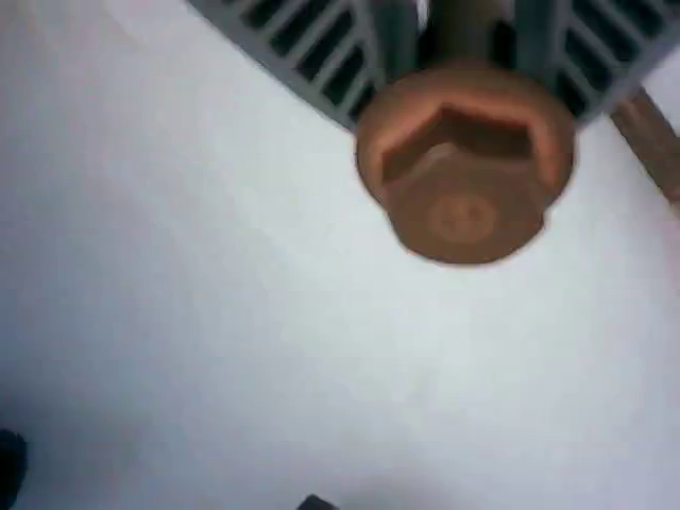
distance from camera to the spot at <325, 282>? Report lengths in inches.
It's about 9.1 inches away.

distance from camera to the spot at <196, 230>? Report lengths in inches.
It's about 8.8 inches away.

distance from camera to the spot at <421, 124>? Report lengths in inches.
It's about 2.5 inches away.

